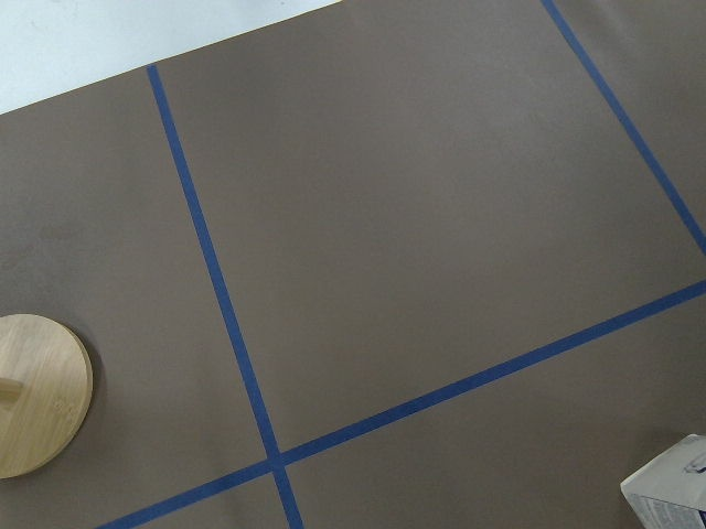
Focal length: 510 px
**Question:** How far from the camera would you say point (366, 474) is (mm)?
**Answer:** approx. 393mm

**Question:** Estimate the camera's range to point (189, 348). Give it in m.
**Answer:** approx. 0.426m

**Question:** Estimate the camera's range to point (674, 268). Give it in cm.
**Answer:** approx. 43.5cm

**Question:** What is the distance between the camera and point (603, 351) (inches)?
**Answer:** approx. 16.4in

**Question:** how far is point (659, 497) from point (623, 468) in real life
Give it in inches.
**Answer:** approx. 2.2in

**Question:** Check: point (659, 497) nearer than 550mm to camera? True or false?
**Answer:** true

